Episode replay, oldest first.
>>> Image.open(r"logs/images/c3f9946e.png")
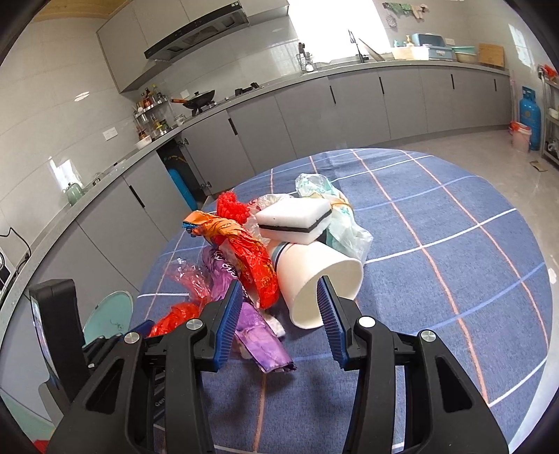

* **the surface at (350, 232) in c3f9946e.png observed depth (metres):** 0.20
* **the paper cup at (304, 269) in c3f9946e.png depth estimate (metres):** 0.16
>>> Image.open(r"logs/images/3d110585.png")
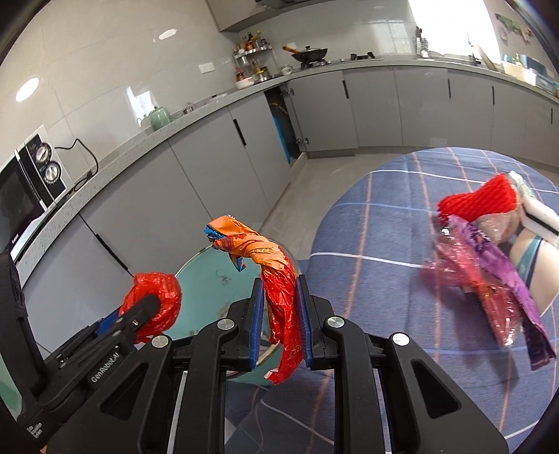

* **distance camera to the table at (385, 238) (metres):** 0.23
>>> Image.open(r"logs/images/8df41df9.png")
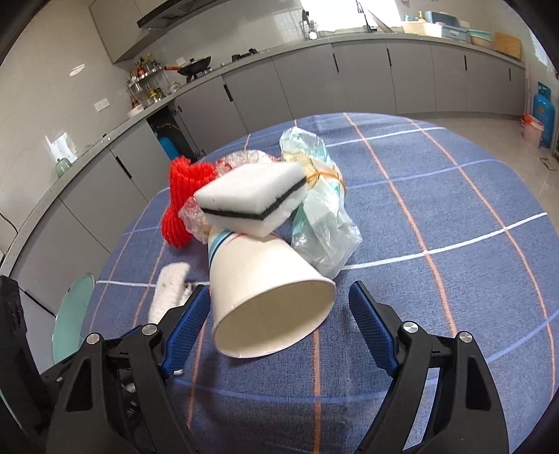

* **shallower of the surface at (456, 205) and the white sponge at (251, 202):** white sponge at (251, 202)
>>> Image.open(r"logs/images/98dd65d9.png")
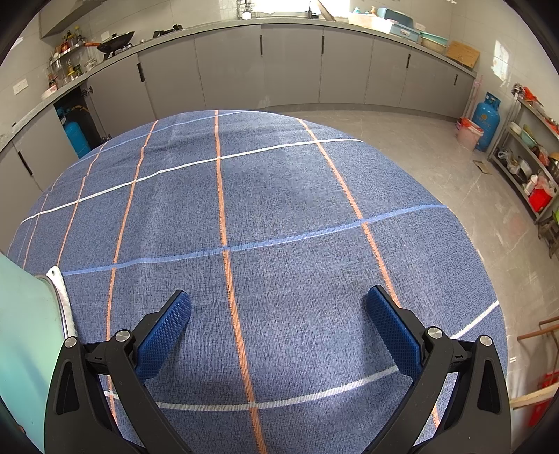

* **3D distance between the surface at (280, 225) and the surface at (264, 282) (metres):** 0.04
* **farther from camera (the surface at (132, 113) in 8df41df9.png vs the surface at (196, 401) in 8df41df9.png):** surface at (132, 113) in 8df41df9.png
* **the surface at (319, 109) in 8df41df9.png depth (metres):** 1.42
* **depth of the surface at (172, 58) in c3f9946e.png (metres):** 1.44
